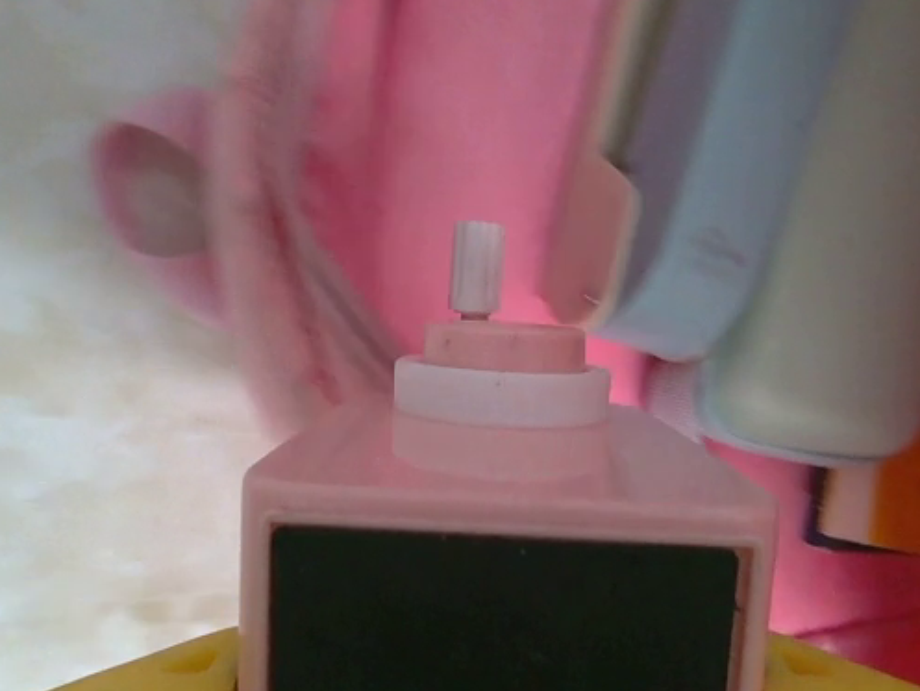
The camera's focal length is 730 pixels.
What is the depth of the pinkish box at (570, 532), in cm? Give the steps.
Real size: about 4.8 cm
Edge pixels: (243, 532), (774, 532)
Apparent size = 774 - 243 = 531 px
Depth = focal length * real size / apparent size = 730 * 4.8 / 531 = 6.6 cm
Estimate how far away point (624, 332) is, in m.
0.199
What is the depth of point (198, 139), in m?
0.194
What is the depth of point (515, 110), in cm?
21.4
